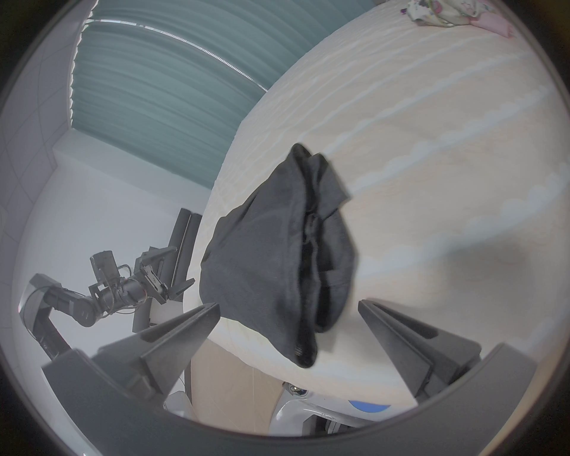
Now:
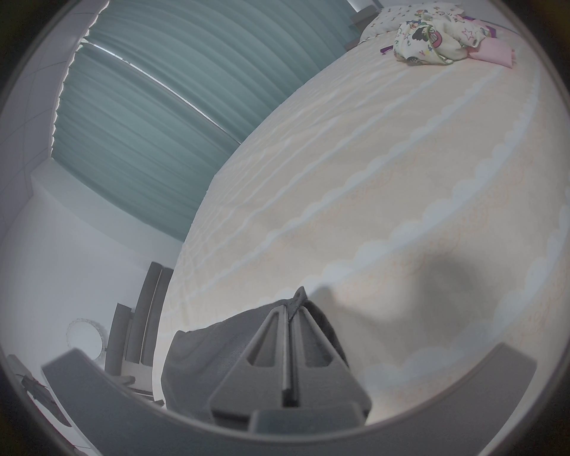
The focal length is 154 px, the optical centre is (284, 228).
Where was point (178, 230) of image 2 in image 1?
[206, 179]
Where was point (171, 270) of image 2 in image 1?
[199, 214]
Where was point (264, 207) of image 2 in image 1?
[296, 123]
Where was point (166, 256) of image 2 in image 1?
[195, 202]
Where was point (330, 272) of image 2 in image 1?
[338, 138]
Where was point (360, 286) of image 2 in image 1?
[354, 139]
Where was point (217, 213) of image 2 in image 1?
[251, 143]
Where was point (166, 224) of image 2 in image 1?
[194, 173]
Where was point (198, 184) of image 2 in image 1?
[224, 133]
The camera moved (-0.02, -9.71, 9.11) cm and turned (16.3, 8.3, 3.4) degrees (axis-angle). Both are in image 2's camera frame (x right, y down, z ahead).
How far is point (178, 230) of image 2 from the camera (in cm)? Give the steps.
Same point in image 1: (206, 179)
Lens distortion: too large to triangulate
Depth ≈ 190.2 cm
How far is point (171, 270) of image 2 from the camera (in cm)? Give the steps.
Same point in image 1: (199, 214)
Lens distortion: too large to triangulate
Depth ≈ 167.7 cm
